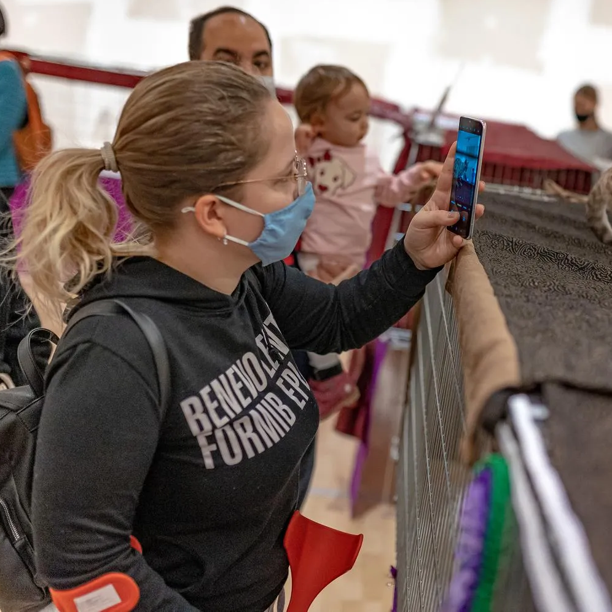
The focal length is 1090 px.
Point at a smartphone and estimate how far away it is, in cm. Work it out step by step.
Location: (466, 174)
Endpoints: (461, 235), (472, 117)
Span in pixels = √((472 − 461)² + (235 − 117)²) = 119 px
Physical span ≈ 16.2 cm
Depth = focal length × physical span ÷ span in pixels = 1090 × 16.2 ÷ 119 = 148.4 cm
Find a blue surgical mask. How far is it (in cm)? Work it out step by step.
Location: (276, 227)
Endpoints: (225, 243), (312, 212)
Span in pixels = √((312 − 225)² + (243 − 212)²) = 92 px
Physical span ≈ 11.9 cm
Depth = focal length × physical span ÷ span in pixels = 1090 × 11.9 ÷ 92 = 141.0 cm
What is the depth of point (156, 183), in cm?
131.5
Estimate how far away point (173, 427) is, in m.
1.298
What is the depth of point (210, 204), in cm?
133.2
